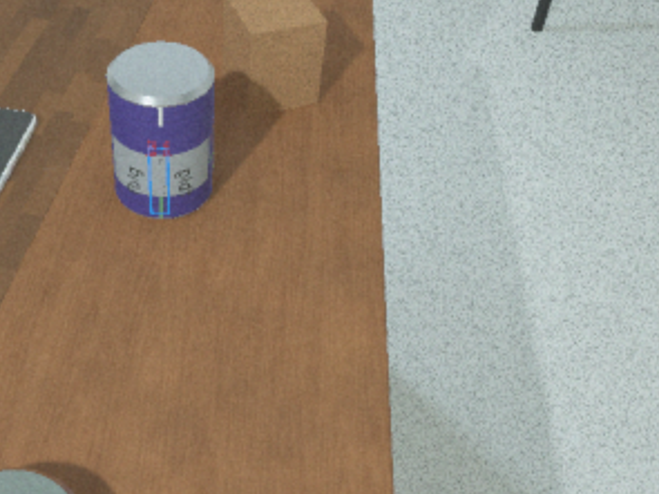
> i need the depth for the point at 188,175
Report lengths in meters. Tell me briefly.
0.647 m.
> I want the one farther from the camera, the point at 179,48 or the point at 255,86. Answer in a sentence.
That's the point at 255,86.
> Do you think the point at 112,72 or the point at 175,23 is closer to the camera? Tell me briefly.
The point at 112,72, I think.
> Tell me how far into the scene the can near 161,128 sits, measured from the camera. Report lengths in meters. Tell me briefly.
Estimated at 0.608 m.
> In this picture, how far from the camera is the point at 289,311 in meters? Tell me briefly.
About 0.622 m from the camera.
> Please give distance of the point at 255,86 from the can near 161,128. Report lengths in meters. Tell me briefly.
About 0.159 m.
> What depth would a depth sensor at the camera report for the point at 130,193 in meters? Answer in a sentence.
I'd say 0.656 m.
